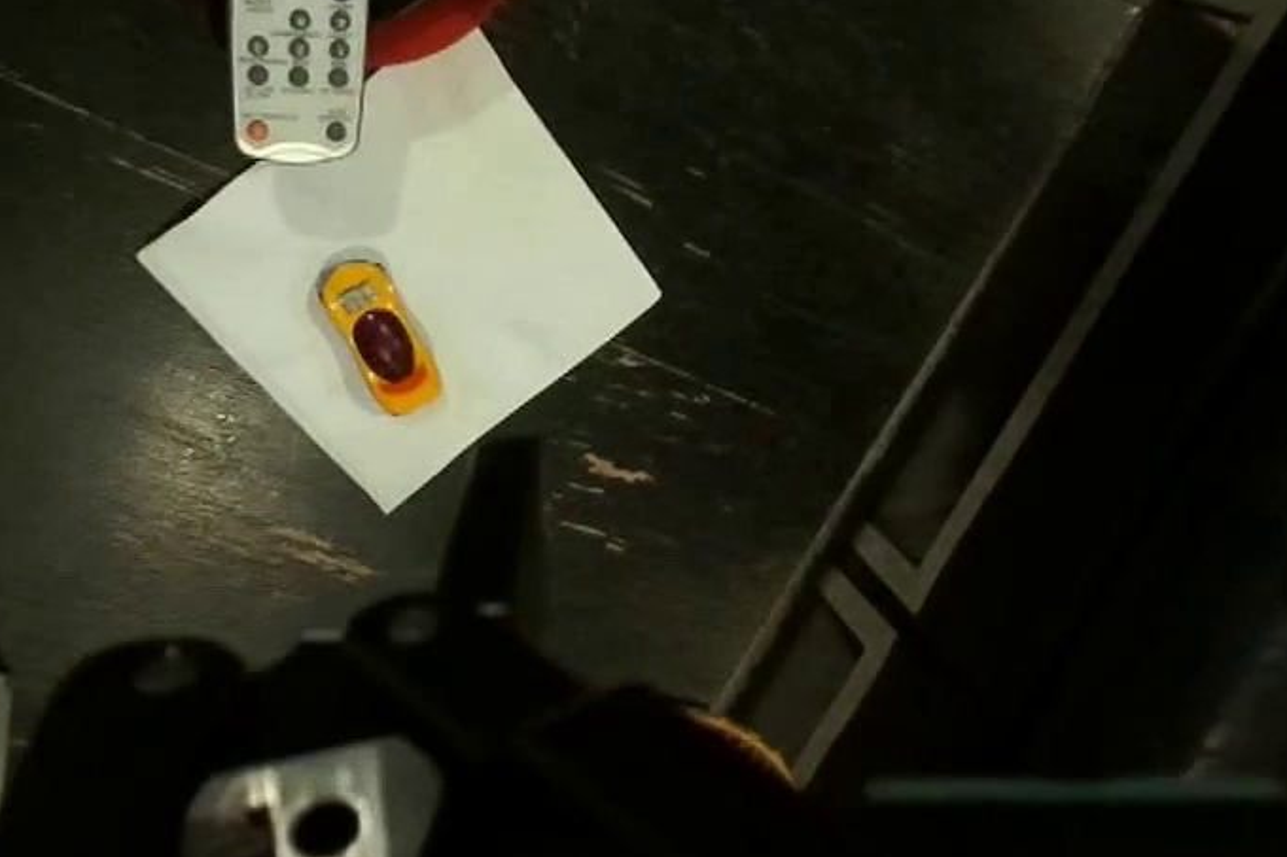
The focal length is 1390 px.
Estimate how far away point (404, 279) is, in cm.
60.8
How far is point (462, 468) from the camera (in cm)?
65.6
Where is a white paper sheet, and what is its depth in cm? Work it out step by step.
Pixel: (460, 201)
Edges: (261, 383), (563, 155)
Apparent span = √((563 − 261)² + (383 − 155)²) = 378 px
Physical span ≈ 16.5 cm
Depth = focal length × physical span ÷ apparent span = 1390 × 16.5 ÷ 378 = 60.7 cm
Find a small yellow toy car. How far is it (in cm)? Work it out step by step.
Pixel: (358, 292)
Edges: (340, 262), (418, 409)
Apparent span = √((418 − 340)² + (409 − 262)²) = 166 px
Physical span ≈ 7.4 cm
Depth = focal length × physical span ÷ apparent span = 1390 × 7.4 ÷ 166 = 62.0 cm
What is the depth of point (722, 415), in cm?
69.5
